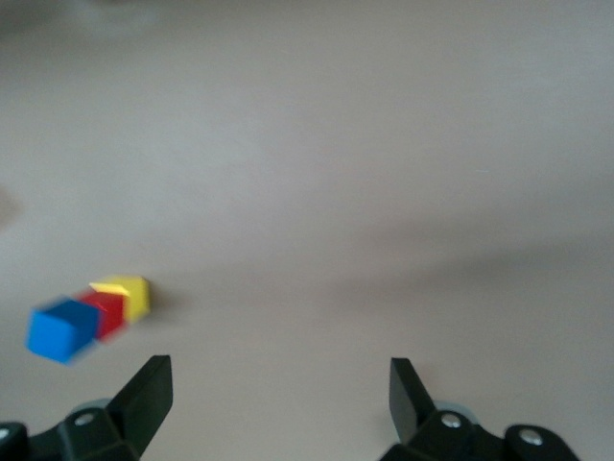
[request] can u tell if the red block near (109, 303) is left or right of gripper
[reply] Left
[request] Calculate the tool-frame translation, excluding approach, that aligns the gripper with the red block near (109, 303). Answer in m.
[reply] 0.229 meters left, 0.059 meters down
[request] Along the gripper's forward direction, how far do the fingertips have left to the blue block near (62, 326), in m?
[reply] 0.212 meters
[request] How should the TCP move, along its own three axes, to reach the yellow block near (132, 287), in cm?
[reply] 22.8 centimeters left, 5.6 centimeters down, 34.1 centimeters forward
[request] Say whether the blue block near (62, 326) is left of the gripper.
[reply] Yes
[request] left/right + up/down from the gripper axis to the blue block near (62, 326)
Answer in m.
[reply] 0.241 meters left, 0.062 meters down
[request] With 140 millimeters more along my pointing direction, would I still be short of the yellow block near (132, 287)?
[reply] Yes
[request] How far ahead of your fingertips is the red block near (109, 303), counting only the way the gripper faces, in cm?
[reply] 28.2 centimeters
